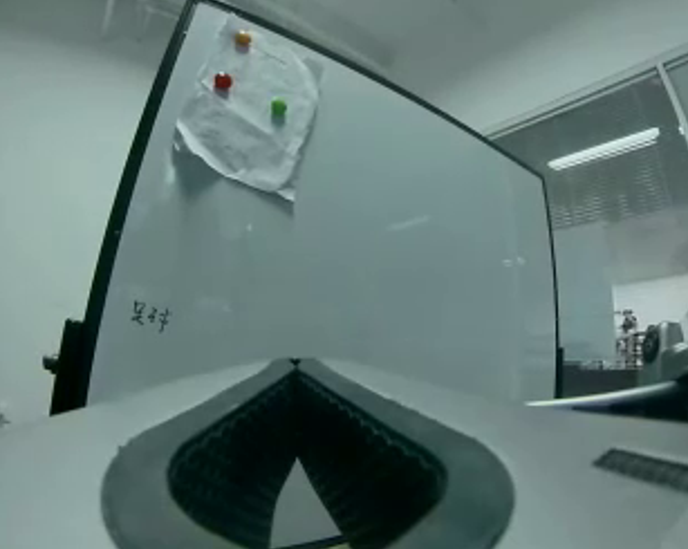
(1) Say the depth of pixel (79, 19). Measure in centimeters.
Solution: roughly 149.9 centimeters
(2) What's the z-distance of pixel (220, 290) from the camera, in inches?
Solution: roughly 17.3 inches
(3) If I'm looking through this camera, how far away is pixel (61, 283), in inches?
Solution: roughly 60.6 inches
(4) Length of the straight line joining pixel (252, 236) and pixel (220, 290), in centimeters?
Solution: roughly 8.9 centimeters
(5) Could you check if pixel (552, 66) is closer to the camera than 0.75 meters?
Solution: no
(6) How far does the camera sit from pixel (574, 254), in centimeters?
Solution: roughly 167.1 centimeters
